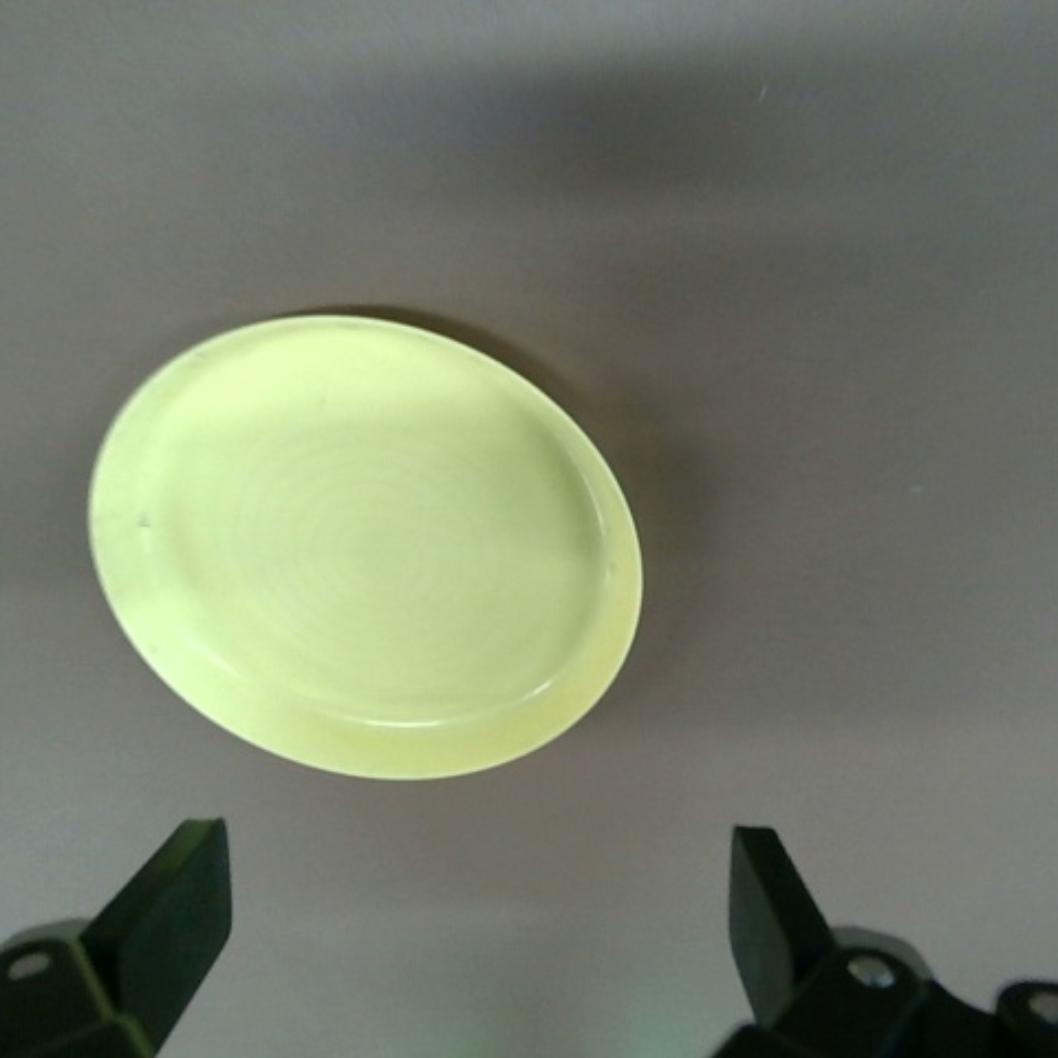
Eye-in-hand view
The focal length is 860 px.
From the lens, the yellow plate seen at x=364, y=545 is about 12 inches away.
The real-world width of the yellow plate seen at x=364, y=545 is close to 7 inches.
